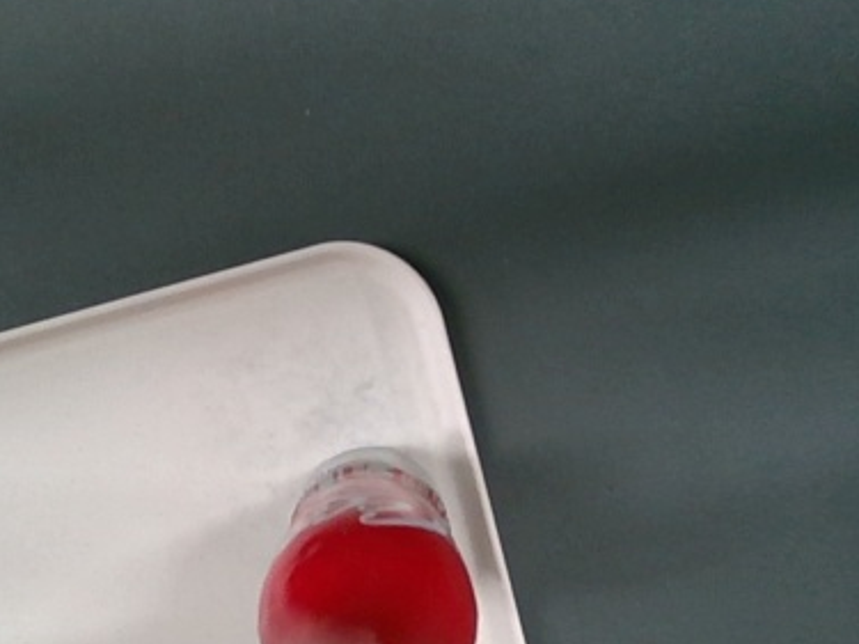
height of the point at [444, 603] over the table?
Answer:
12.2 centimeters
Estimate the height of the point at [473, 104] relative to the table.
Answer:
0.0 centimeters
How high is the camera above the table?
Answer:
31.1 centimeters
